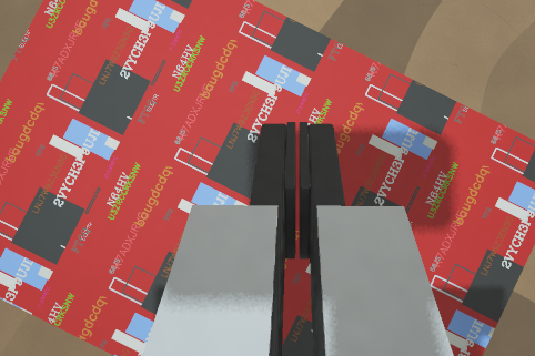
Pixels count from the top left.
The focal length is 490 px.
Quick one: is the book leftward of the tool tip?
=> Yes.
Quick one: is the spot at (192, 10) leftward of the tool tip?
=> Yes.
Compute the depth of the book in camera coordinates. I need it in centimeters.
=> Around 19.3 cm.
Measure how far the spot at (192, 10) sits above or below the gripper's centerline in the wrist view. I need it in centimeters.
=> 2.6 cm up.
Distance from the jaw tips to the spot at (192, 10) along the approach axis? I need it in centimeters.
=> Around 6.8 cm.
